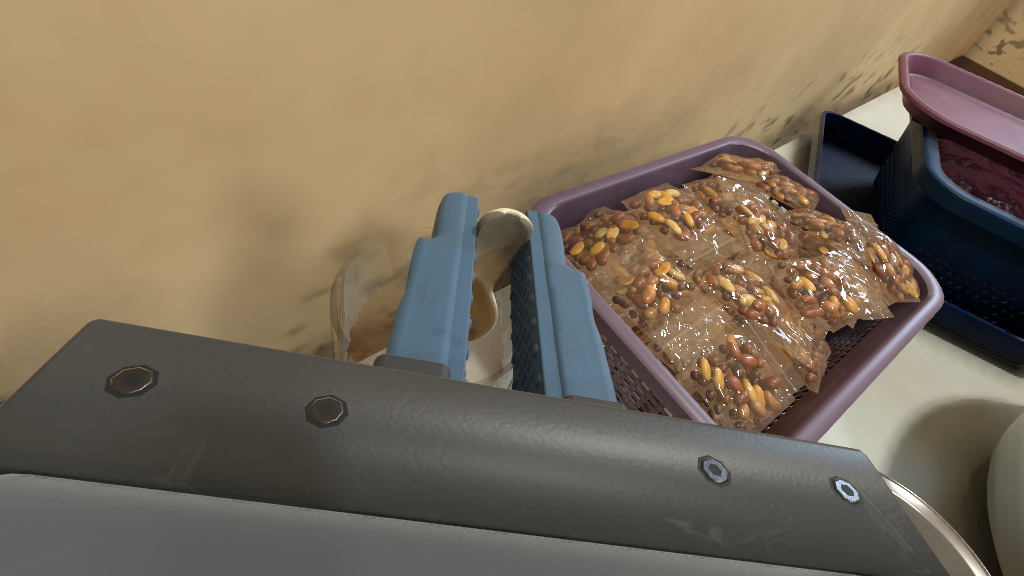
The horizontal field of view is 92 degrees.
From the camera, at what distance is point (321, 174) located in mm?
263

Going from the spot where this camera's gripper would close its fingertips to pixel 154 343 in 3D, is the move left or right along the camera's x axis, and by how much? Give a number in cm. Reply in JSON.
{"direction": "left", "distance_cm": 3.7}

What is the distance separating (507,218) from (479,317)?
0.139 metres

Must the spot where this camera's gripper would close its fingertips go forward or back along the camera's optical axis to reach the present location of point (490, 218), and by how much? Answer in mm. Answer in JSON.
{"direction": "back", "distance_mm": 28}

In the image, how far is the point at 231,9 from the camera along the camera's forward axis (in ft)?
0.598

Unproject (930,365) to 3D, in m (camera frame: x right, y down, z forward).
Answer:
(0.463, 0.086, 0.547)

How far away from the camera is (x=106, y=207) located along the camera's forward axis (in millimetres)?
204

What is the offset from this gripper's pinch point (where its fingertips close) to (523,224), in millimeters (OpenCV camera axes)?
(8, 2, -28)

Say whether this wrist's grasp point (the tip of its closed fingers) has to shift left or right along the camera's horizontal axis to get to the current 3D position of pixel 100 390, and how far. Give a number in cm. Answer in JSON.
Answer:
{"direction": "left", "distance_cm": 3.8}

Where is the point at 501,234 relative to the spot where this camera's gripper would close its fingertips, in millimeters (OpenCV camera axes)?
(2, 3, -14)

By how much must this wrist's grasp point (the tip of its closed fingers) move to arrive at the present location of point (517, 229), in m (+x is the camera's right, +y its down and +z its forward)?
(0.007, 0.002, -0.021)

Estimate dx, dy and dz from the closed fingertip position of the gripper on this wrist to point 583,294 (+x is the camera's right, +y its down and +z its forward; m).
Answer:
(0.022, 0.019, -0.035)

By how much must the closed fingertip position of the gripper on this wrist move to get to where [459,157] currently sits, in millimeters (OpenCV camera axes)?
(-30, -69, 176)

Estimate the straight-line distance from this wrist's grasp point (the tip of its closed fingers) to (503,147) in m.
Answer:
0.216

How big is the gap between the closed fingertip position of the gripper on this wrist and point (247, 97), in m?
0.136

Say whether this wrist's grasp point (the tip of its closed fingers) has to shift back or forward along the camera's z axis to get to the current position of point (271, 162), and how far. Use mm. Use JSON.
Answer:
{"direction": "forward", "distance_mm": 87}

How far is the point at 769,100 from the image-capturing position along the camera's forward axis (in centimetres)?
66.0

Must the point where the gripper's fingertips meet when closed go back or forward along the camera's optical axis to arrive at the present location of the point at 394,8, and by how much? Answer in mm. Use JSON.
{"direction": "forward", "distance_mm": 71}
